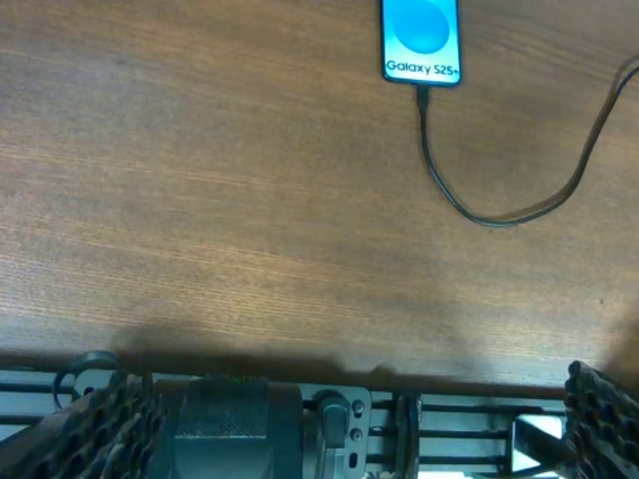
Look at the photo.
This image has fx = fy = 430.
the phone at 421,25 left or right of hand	right
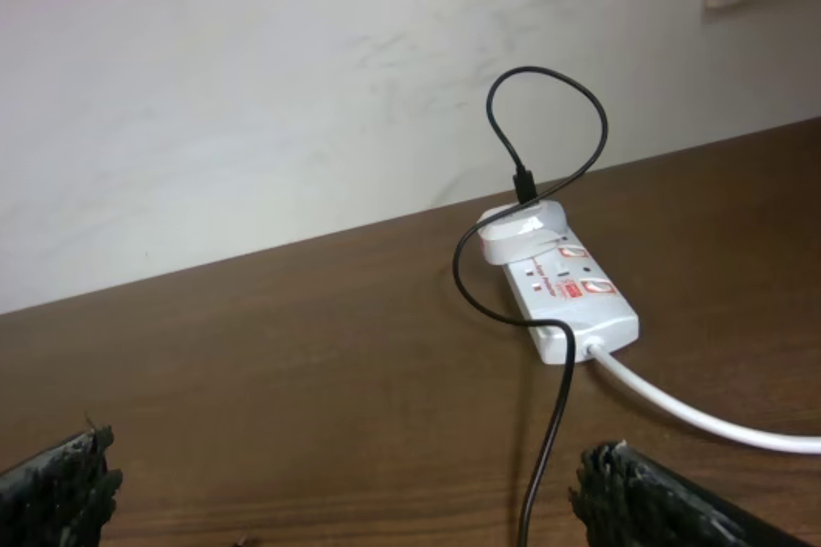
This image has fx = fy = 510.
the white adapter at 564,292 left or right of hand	right
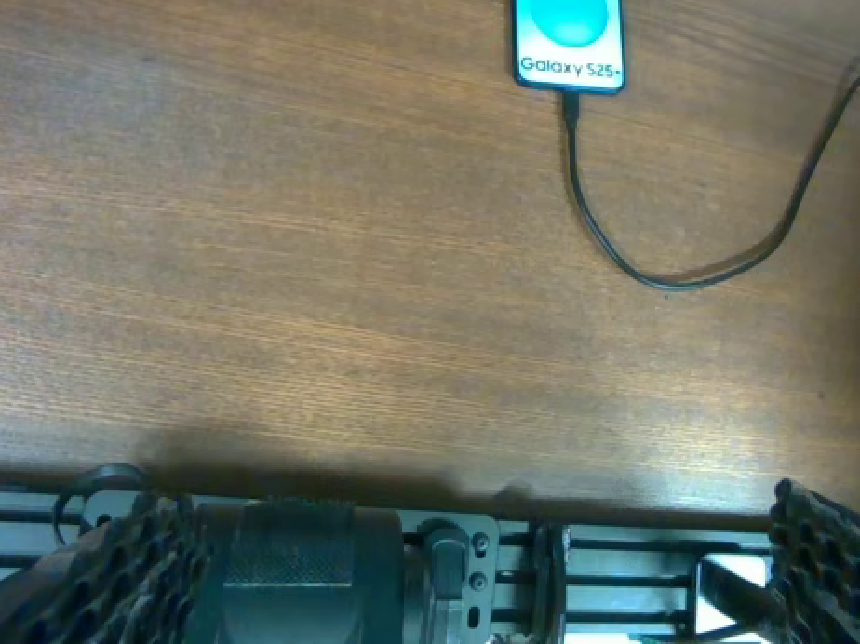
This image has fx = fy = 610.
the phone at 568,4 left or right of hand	right
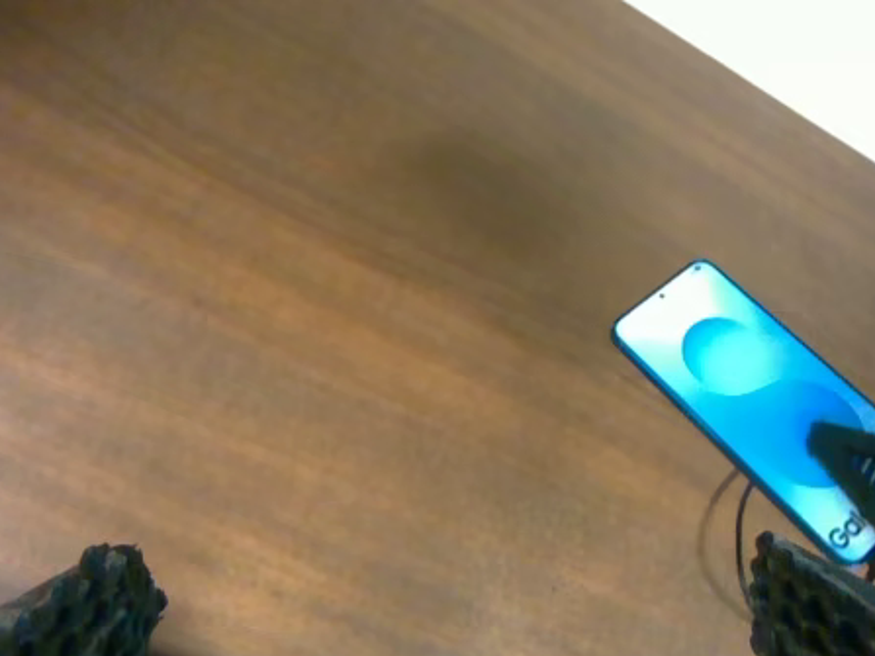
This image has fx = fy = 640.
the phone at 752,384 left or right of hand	right
